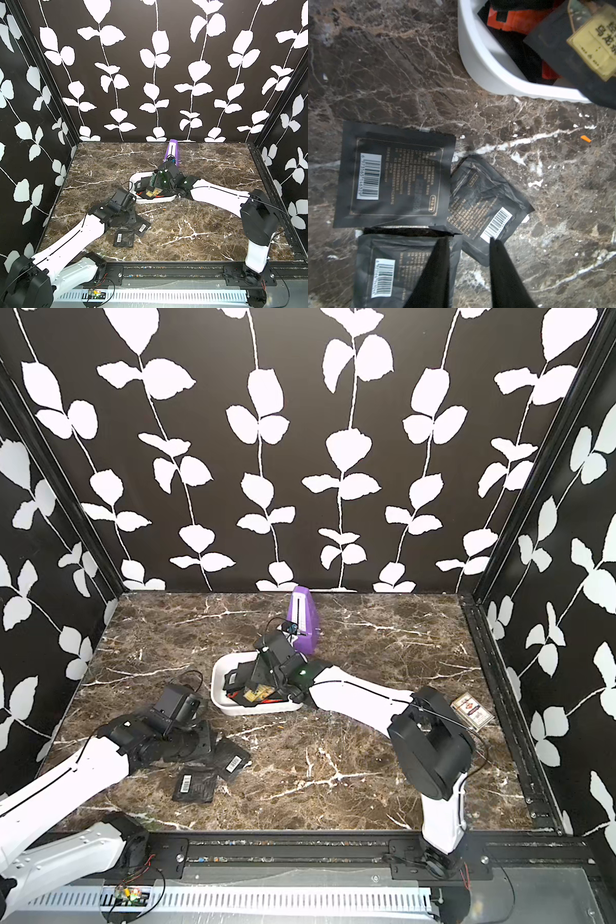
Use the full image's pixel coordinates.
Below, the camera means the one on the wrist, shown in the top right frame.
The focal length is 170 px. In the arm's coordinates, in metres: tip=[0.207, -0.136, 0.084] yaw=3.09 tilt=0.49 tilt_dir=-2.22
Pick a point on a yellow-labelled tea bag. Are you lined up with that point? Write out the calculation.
Yellow-labelled tea bag: at (605, 45)
Going straight down, the gripper lands at: (452, 201)
Error right in the image ≈ 0.096 m
Error up in the image ≈ 0.115 m
Image right, in the arm's axes = (cos(yaw), sin(yaw)) = (cos(3.09), sin(3.09)) = (-0.999, 0.052)
Image up, in the arm's axes = (-sin(yaw), cos(yaw)) = (-0.052, -0.999)
Move = error right · image right + error up · image up = 0.096 · (-0.999, 0.052) + 0.115 · (-0.052, -0.999) = (-0.102, -0.110) m
New position = tip + move = (0.207, -0.136) + (-0.102, -0.110) = (0.105, -0.246) m
Length of the move = √((-0.102)² + (-0.110)²) = 0.150 m
Lined up (within 0.02 m)? 0.150 ≥ 0.02, so no
